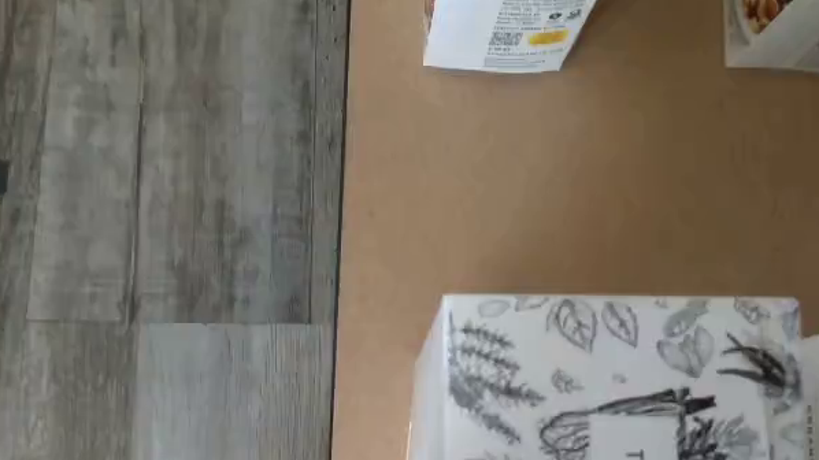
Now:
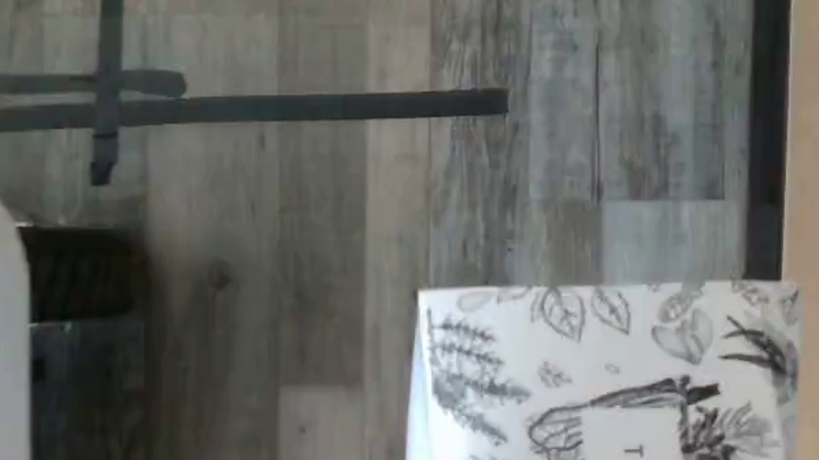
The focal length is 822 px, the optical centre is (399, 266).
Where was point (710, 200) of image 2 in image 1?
[292, 324]
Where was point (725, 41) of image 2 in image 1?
[316, 106]
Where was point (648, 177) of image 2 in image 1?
[206, 288]
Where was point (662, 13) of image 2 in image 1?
[232, 66]
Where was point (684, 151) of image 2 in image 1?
[258, 252]
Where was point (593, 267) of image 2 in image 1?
[118, 423]
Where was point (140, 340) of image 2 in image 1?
out of view
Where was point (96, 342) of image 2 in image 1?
out of view
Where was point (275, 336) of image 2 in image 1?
out of view
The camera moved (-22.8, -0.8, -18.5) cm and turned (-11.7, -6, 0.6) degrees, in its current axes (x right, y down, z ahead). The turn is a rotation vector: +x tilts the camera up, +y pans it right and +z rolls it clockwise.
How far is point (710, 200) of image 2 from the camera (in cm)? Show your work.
Same point in image 1: (292, 324)
Lens distortion: small
With the camera's turn undone = (292, 324) rotated by (11.7, 6, -0.6) degrees = (378, 156)
Parallax in x = 378 - 710 = -332 px
Pixels from centre = 378 - 399 = -21 px
Depth = (focal length * move right - pixels from centre * move ahead) / parallax = (822 * (-22.8) - (-21) * (-18.5)) / (-332) = (-18741.6 - 388.5) / (-332) = -19130.1 / (-332) = 57.6 cm
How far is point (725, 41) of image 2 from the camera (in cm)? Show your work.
Same point in image 1: (316, 106)
Lens distortion: small
With the camera's turn undone = (316, 106) rotated by (11.7, 6, -0.6) degrees = (397, -76)
Parallax in x = 397 - 725 = -328 px
Pixels from centre = 397 - 399 = -2 px
Depth = (focal length * move right - pixels from centre * move ahead) / parallax = (822 * (-22.8) - (-2) * (-18.5)) / (-328) = (-18741.6 - 37) / (-328) = -18778.6 / (-328) = 57.3 cm
